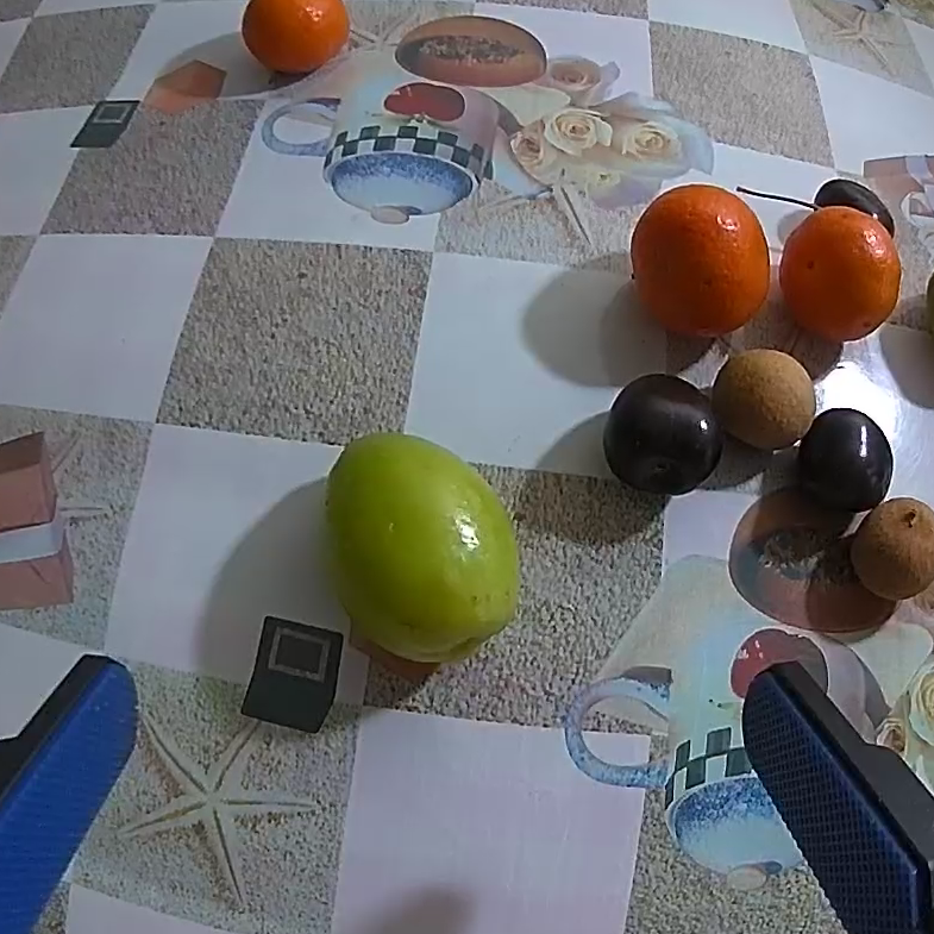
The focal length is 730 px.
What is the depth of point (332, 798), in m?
0.151
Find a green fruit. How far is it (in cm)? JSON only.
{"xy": [424, 557], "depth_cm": 13.7}
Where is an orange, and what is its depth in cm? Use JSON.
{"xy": [702, 262], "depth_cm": 16.3}
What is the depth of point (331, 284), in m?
0.199
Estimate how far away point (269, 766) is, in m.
0.154
